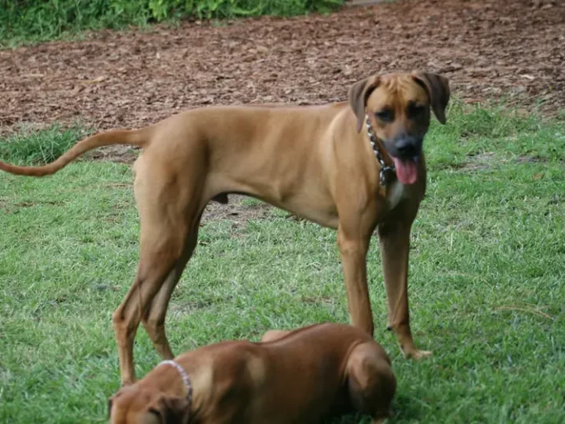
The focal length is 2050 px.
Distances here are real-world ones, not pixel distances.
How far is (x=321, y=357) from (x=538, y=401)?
1.04 m

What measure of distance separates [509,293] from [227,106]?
7.28 feet

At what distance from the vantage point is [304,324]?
11.4 metres

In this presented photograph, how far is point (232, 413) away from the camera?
811cm

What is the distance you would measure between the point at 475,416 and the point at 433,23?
730 inches

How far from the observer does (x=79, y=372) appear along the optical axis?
10.3m

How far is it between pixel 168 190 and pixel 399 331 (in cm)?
146

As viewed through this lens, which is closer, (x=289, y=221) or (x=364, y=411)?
(x=364, y=411)

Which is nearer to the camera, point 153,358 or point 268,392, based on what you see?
point 268,392

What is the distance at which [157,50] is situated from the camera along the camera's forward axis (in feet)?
87.5

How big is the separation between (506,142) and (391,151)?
849 centimetres

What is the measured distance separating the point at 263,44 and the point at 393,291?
15.8m

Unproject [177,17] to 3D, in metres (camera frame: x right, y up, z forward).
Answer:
(-1.54, 2.84, 29.97)

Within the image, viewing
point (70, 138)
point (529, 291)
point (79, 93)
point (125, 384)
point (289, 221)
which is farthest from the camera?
point (79, 93)

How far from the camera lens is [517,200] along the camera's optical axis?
15.4 m

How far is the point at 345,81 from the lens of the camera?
22307 mm

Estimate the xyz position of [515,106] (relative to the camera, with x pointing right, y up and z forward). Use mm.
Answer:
(2264, 1024, 19858)

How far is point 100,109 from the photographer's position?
71.4 feet

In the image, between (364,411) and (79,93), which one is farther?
(79,93)

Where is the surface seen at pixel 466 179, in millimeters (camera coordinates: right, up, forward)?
(1470, 260, 16302)

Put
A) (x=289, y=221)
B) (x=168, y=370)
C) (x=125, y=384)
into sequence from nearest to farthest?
1. (x=168, y=370)
2. (x=125, y=384)
3. (x=289, y=221)

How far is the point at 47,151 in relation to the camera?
18822 millimetres

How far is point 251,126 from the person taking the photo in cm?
1067
